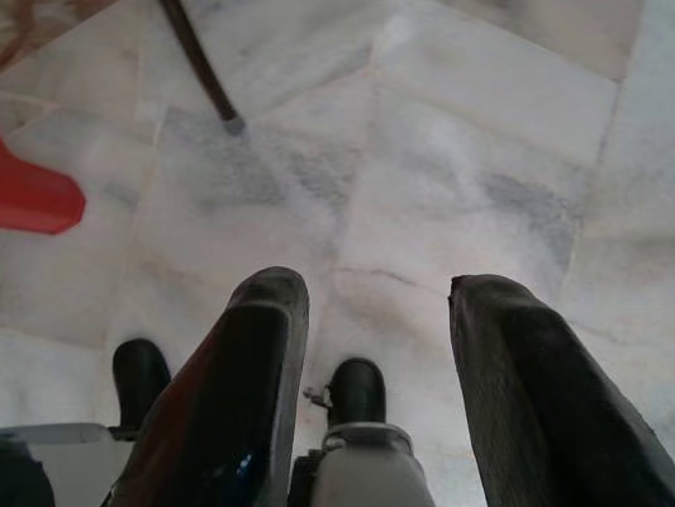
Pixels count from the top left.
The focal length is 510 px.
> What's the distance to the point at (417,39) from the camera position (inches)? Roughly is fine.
approx. 26 in
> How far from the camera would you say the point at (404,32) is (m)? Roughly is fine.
approx. 0.66 m
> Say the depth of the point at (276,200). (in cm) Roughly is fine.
approx. 67 cm
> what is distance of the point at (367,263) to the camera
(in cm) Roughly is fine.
approx. 65 cm
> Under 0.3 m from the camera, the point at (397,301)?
no
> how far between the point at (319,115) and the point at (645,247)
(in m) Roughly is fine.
approx. 0.44 m
